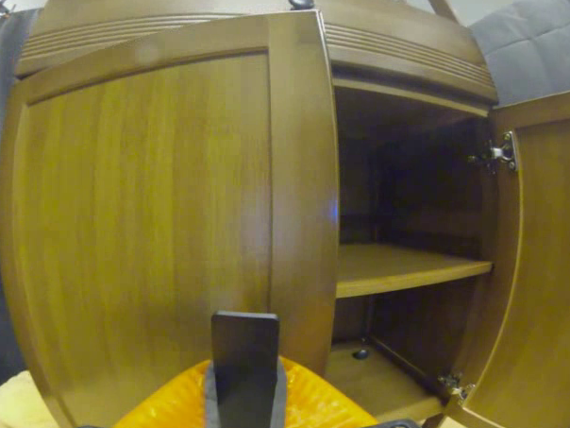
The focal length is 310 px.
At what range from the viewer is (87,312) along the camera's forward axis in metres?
0.182

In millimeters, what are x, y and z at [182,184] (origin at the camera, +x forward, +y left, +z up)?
(177, 62, 21)

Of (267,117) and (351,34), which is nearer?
(267,117)

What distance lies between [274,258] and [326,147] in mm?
76

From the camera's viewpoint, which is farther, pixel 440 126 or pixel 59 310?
pixel 440 126

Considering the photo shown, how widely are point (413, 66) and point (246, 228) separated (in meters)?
0.291

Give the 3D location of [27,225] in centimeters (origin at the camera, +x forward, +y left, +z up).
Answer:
(18.6, 21.3, -1.1)

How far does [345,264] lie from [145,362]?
29.8 centimetres

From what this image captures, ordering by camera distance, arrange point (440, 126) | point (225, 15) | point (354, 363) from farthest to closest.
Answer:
point (354, 363), point (440, 126), point (225, 15)

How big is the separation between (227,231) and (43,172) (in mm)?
165

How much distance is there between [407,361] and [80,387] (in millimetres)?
584

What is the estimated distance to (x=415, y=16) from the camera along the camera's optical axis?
0.302 m

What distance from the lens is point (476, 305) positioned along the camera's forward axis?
367 millimetres

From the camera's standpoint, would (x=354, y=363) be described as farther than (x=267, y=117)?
Yes

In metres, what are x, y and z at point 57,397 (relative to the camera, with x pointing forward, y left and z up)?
(0.190, 0.226, -0.223)

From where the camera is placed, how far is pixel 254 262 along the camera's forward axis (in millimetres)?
173

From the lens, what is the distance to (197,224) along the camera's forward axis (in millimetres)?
177

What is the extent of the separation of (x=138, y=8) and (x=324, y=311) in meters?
0.351

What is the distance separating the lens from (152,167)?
0.579ft

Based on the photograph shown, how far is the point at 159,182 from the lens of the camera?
0.580 ft

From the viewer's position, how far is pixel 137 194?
0.583ft

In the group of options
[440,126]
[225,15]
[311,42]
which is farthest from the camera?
[440,126]

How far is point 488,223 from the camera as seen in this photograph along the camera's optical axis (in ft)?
1.171
